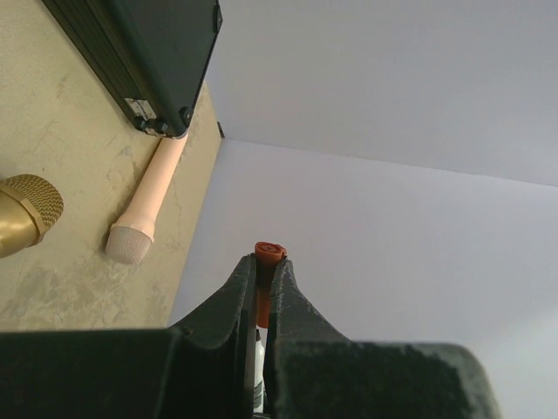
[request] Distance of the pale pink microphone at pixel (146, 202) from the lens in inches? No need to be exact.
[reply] ~16 inches
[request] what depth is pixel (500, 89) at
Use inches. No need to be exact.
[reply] ~23 inches
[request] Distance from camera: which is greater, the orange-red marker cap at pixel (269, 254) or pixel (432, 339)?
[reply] pixel (432, 339)
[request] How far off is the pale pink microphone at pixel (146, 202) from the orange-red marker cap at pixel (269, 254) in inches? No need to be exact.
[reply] ~13 inches
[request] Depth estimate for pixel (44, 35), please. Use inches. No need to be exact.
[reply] ~10 inches
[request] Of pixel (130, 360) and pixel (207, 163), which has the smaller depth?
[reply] pixel (130, 360)
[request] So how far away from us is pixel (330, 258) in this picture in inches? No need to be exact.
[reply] ~29 inches
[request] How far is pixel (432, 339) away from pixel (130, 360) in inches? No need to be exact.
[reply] ~29 inches
